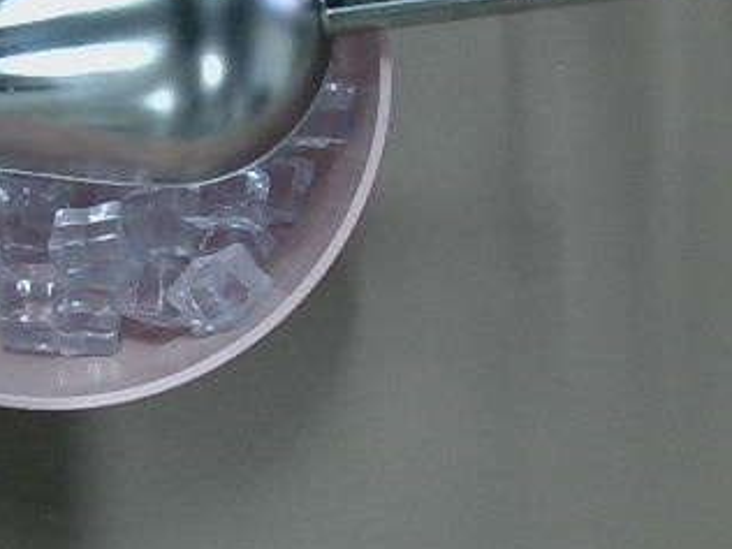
dist pixel [297, 452] to pixel [251, 374] (centimeters) = 3
camera range to pixel [26, 202] (centimeters) = 34
direct distance pixel [524, 290]–pixel [640, 494] (centimeters) = 9
measured distance pixel [26, 202] to pixel [381, 383] (centimeters) = 15
distance camera to pixel [640, 494] (centimeters) = 42
pixel [381, 383] depth value (centimeters) = 41
